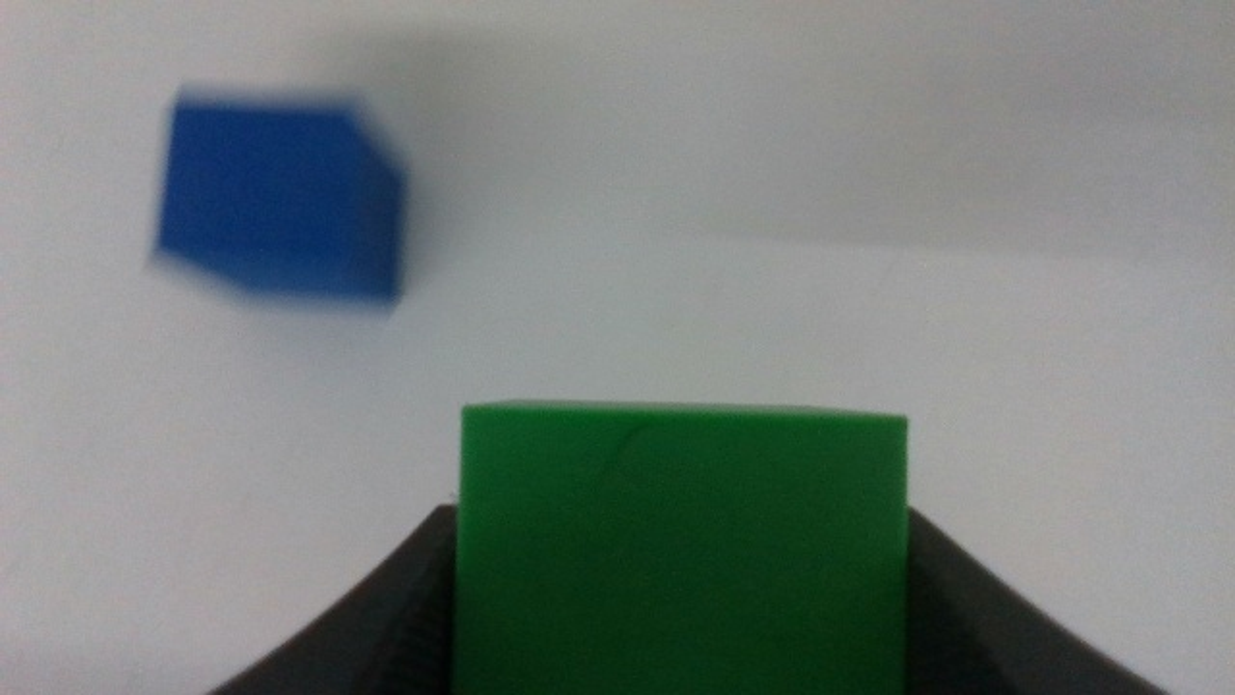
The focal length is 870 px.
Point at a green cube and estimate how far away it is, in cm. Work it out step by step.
Location: (684, 529)
Edge pixels: (458, 548), (905, 548)
Size in pixels = 905 - 458 = 447 px
Physical size ≈ 5.2 cm
Distance from the camera = focal length × physical size / size in pixels = 870 × 5.2 / 447 = 10.1 cm
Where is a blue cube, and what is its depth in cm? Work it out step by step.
Location: (284, 182)
Edge pixels: (166, 188), (401, 204)
Size in pixels = √((401 - 166)² + (204 - 188)²) = 236 px
Physical size ≈ 6.2 cm
Distance from the camera = focal length × physical size / size in pixels = 870 × 6.2 / 236 = 22.9 cm
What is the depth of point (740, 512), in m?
0.100
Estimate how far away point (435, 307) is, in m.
0.263
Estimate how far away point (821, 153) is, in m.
0.270
